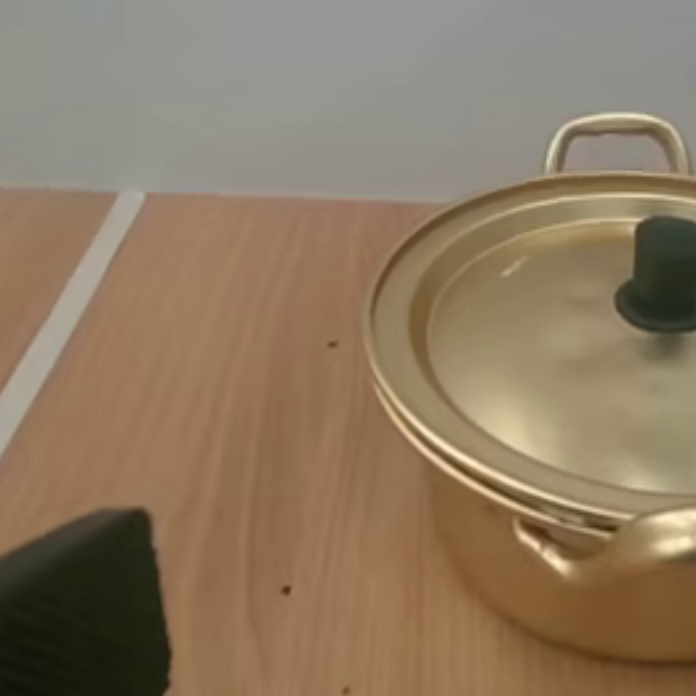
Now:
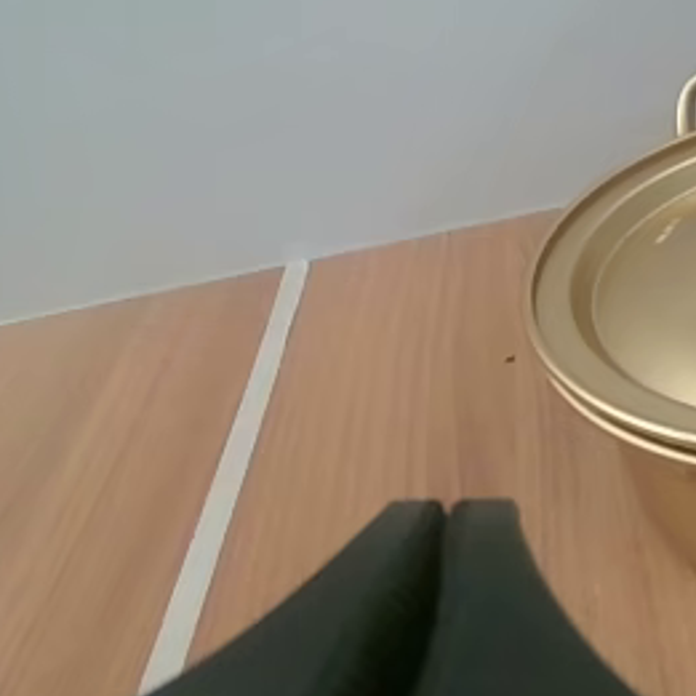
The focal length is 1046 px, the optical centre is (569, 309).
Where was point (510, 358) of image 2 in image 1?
[333, 343]
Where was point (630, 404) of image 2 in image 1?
[444, 428]
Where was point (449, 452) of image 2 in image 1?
[252, 423]
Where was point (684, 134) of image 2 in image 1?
[550, 173]
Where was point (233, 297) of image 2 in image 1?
[55, 211]
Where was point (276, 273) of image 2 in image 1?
[107, 197]
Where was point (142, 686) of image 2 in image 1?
out of view
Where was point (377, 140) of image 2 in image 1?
[246, 91]
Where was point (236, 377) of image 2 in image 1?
[42, 297]
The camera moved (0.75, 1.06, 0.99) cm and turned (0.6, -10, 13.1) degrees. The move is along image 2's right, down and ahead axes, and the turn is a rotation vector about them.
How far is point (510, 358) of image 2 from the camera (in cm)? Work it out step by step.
Match in image 1: (333, 343)
Lens distortion: small
With the camera's turn undone = (333, 343) rotated by (-0.6, 10, -13.1) degrees = (532, 384)
Disparity in y = 384 − 358 = 26 px
Pixels from centre = 384 − 309 = 75 px
Depth = (focal length × move down − pixels from centre × move ahead) / disparity = (1046 × 1.06 − 75 × 0.99) / 26 = (1108.76 − 74.25) / 26 = 1034.51 / 26 = 39.8 cm
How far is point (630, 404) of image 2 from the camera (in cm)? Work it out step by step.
Match in image 1: (444, 428)
Lens distortion: small
With the camera's turn undone = (444, 428) rotated by (-0.6, 10, -13.1) degrees = (657, 443)
Disparity in y = 443 − 404 = 39 px
Pixels from centre = 443 − 309 = 134 px
Depth = (focal length × move down − pixels from centre × move ahead) / disparity = (1046 × 1.06 − 134 × 0.99) / 39 = (1108.76 − 132.66) / 39 = 976.1 / 39 = 25.0 cm
